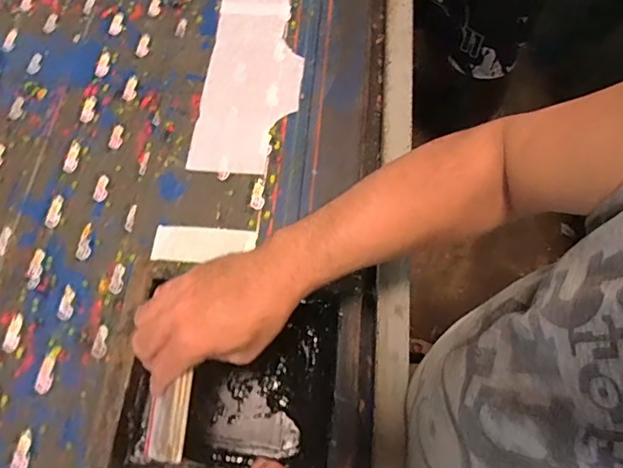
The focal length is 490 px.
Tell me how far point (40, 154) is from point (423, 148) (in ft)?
1.71

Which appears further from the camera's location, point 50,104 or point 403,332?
point 50,104

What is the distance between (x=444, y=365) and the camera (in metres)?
0.44

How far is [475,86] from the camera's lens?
1356 mm

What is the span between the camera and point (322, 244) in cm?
41.2

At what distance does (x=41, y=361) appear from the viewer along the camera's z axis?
58.2 centimetres

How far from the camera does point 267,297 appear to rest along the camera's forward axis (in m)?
0.41

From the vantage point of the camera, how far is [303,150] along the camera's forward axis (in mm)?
648

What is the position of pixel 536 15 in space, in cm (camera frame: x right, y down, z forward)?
(53.8, -52.0, 107.7)

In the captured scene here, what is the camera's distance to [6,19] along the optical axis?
762 mm

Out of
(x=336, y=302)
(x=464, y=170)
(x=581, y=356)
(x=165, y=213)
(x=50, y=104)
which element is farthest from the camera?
(x=50, y=104)

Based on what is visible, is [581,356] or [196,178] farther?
[196,178]

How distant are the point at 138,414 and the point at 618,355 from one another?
0.45 meters

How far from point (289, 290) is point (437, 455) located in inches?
7.18

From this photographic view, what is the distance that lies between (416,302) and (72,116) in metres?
1.15

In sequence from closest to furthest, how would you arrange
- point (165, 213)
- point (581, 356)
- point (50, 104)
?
point (581, 356) < point (165, 213) < point (50, 104)

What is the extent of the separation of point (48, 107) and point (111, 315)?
32.4cm

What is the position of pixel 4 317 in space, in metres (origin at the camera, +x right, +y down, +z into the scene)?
(-0.349, 0.091, 0.603)

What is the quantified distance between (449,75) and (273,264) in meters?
1.11

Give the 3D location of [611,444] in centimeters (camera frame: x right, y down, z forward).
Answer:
(16.4, 11.3, 26.6)

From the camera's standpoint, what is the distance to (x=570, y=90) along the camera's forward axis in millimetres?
1406

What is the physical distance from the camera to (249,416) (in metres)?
0.54

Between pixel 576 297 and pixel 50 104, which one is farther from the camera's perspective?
pixel 50 104
